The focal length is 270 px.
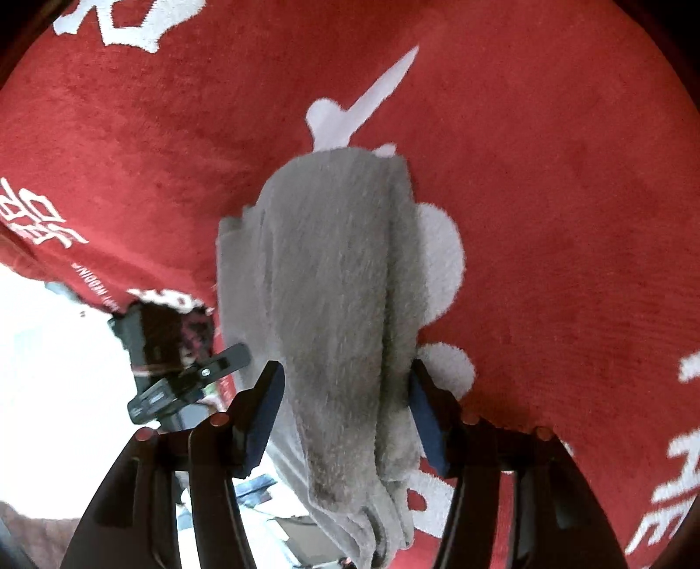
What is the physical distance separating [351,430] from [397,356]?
0.127 ft

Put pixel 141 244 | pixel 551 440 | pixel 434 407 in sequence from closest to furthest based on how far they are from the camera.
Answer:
pixel 551 440 < pixel 434 407 < pixel 141 244

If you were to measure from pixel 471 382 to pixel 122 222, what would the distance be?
388 mm

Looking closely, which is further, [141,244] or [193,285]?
[193,285]

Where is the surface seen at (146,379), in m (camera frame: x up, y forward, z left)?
(-0.089, 0.213, 0.211)

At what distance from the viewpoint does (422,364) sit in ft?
0.36

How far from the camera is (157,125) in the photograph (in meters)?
0.13

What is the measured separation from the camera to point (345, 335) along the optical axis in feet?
0.35

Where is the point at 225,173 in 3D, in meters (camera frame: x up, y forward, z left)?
(0.122, 0.227, 0.121)

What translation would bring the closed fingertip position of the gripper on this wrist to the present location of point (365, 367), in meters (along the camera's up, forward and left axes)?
(0.007, -0.025, -0.007)

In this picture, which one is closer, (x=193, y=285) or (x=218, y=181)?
(x=218, y=181)

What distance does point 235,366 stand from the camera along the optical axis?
20.7 cm

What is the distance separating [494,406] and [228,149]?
0.26 metres

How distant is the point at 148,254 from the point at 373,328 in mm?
418

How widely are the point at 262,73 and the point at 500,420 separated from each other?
9.14 inches

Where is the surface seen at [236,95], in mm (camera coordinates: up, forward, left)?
(142, 136, 77)

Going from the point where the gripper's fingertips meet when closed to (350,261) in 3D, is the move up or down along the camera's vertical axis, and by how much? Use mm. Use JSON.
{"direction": "up", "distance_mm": 50}

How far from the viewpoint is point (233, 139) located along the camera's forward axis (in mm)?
183

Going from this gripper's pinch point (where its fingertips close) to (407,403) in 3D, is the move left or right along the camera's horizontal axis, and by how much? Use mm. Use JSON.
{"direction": "right", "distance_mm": 28}

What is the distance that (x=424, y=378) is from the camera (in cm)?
10.2

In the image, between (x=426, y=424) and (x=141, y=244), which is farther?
(x=141, y=244)

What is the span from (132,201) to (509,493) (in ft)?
1.26

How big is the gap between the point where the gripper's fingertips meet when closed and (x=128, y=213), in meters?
0.31

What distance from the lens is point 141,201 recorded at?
0.711 feet

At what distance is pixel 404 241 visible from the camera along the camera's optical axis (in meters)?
0.11

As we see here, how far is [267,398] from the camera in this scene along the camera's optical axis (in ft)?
0.31

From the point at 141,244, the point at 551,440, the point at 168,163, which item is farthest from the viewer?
the point at 141,244
